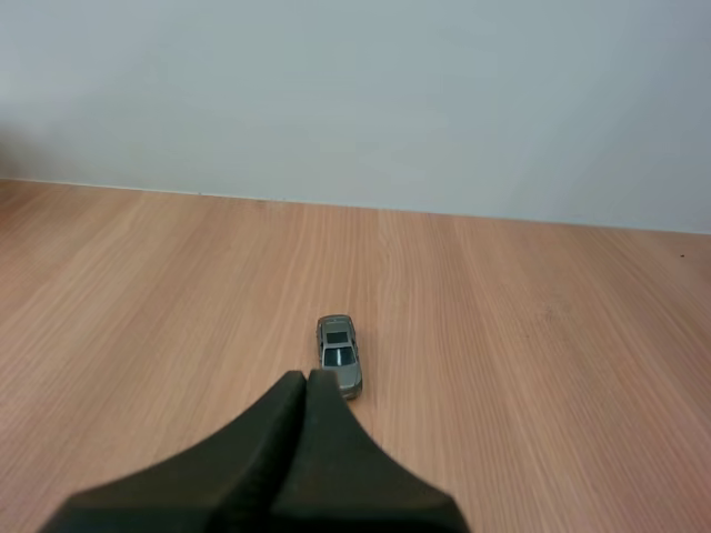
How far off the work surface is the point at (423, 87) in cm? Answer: Its height is 13.2cm.
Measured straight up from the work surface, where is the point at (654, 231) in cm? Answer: Its height is 0.0cm.
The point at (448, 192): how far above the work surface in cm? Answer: Its height is 2.5cm.
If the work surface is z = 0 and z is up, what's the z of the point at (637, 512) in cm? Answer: Its height is 0.0cm.
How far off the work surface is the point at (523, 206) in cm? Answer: Its height is 1.6cm.
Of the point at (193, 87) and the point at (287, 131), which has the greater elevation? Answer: The point at (193, 87) is higher.
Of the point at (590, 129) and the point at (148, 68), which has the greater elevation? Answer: The point at (148, 68) is higher.
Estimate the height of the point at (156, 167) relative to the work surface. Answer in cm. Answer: It's 2.8cm up.
